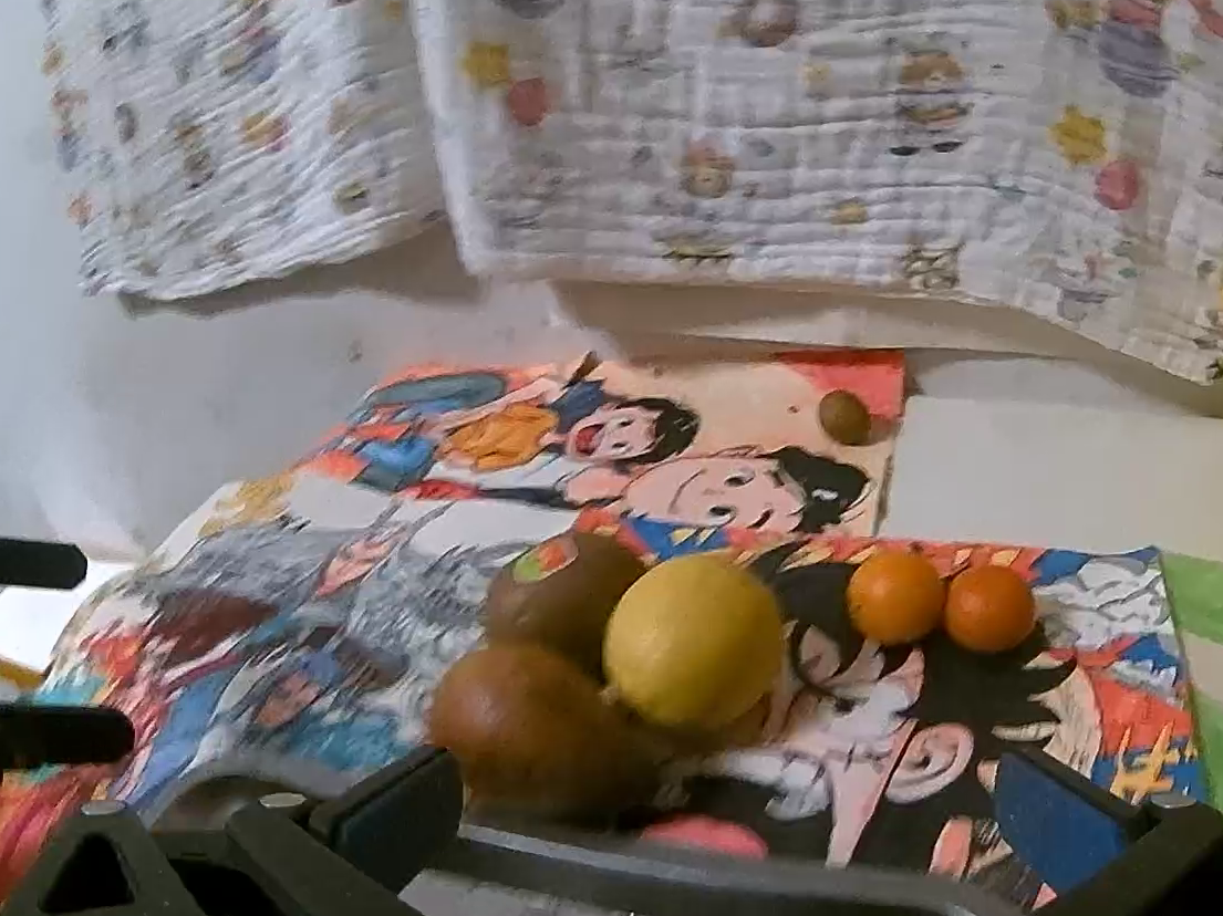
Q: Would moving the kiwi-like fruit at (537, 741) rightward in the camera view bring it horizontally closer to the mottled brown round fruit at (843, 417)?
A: yes
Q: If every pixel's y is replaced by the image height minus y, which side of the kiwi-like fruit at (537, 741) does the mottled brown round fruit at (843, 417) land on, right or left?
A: right
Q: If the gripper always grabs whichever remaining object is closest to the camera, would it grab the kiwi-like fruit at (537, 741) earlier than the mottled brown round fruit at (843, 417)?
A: yes
